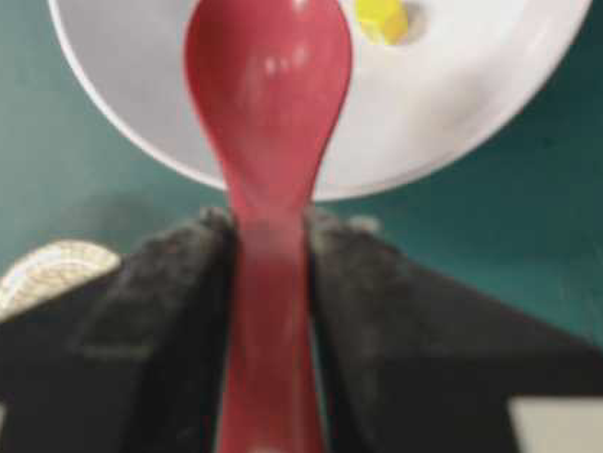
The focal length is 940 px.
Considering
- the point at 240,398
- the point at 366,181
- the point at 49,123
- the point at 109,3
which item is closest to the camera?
the point at 240,398

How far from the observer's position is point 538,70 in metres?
0.24

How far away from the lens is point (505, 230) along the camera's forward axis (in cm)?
30.5

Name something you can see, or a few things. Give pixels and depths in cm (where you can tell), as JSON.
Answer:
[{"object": "white bowl", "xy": [482, 54], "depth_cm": 28.2}, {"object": "glossy pinkish-red spoon", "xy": [266, 84]}, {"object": "tiny yellow hexagonal prism block", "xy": [382, 13], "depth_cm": 29.2}]

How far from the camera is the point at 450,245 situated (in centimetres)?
30.9

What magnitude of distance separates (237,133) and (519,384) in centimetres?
10.1

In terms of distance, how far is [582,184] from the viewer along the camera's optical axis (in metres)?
0.30

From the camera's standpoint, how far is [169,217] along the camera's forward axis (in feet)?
1.09

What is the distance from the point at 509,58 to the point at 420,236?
0.233ft

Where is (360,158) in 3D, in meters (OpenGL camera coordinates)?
(0.017, 0.020, -0.271)

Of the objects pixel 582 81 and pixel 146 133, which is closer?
pixel 146 133

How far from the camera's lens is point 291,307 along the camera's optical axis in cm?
15.4

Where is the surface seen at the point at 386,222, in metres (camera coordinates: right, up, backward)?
(0.028, 0.001, -0.314)

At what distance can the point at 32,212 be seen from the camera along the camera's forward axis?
34.4 cm

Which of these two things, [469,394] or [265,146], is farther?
[265,146]

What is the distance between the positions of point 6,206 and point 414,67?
15.8cm

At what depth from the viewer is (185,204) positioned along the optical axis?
0.33 metres
